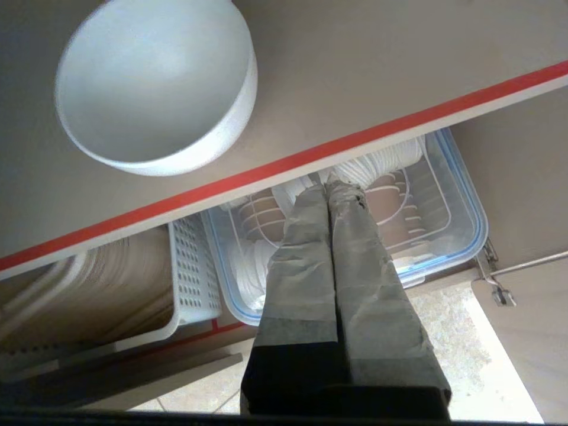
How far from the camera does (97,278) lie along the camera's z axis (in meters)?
0.409

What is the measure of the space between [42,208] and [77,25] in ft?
0.506

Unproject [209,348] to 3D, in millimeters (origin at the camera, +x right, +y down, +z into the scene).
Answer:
(-129, 235, 653)

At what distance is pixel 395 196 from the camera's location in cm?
48.0

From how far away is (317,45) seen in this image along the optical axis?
266 mm

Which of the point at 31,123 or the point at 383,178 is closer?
the point at 31,123

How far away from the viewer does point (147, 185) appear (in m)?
0.263

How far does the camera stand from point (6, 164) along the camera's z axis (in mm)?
287

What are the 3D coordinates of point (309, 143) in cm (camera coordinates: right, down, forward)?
(1.6, -4.5, 24.8)

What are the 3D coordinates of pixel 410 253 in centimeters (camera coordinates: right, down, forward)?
(13.8, 4.4, 40.8)

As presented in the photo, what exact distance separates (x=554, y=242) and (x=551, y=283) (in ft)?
0.177

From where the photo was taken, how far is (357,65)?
0.256 m

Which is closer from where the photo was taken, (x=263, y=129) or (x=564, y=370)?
(x=263, y=129)

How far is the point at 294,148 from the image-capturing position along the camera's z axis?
249 mm

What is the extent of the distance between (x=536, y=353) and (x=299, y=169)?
1.423 ft

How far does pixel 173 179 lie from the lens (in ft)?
0.856

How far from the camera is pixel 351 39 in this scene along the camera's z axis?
26.2 centimetres

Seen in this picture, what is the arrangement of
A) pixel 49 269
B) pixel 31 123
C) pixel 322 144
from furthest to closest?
pixel 49 269
pixel 31 123
pixel 322 144

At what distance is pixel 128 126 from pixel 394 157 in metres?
0.330

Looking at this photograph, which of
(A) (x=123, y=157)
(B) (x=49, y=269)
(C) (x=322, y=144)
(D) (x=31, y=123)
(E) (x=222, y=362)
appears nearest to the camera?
(A) (x=123, y=157)

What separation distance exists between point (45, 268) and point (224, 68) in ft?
0.861

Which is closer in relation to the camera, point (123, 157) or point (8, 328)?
point (123, 157)

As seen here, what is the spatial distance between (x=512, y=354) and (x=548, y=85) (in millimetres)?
472
